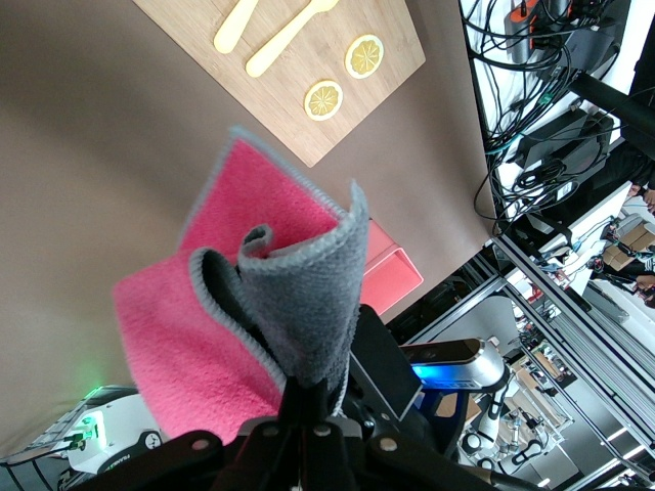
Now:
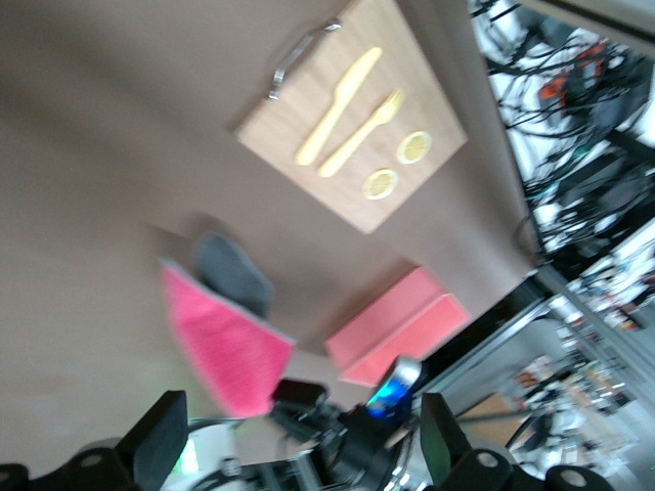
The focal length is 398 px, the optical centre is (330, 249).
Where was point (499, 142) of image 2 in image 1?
[463, 74]
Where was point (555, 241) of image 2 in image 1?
[514, 208]
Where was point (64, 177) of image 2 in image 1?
out of view
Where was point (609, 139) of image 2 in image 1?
[576, 92]
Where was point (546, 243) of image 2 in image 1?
[505, 209]
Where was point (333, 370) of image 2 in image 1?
hidden
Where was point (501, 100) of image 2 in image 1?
[467, 19]
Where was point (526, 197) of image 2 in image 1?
[487, 151]
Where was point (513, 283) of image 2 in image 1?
[470, 252]
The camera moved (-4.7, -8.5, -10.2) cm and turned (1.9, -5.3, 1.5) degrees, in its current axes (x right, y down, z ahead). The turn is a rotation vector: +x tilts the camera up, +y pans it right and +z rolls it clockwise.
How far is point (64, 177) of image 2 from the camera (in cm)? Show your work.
In image 1: out of view, so can't triangulate
Depth by eye ≈ 42.6 cm
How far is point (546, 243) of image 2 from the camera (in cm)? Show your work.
In image 1: (505, 209)
Lens distortion: small
Without the rotation = (505, 209) rotated by (-1.9, 5.3, -1.5) degrees = (549, 215)
Disparity in y = 215 − 243 = -28 px
Pixels from centre = 215 − 249 = -34 px
Depth = (focal length × move down − pixels from centre × move ahead) ÷ disparity = (398 × (-8.5) − (-34) × (-10.2)) ÷ (-28) = (-3383 − 346.8) ÷ (-28) = -3729.8 ÷ (-28) = 133.2 cm
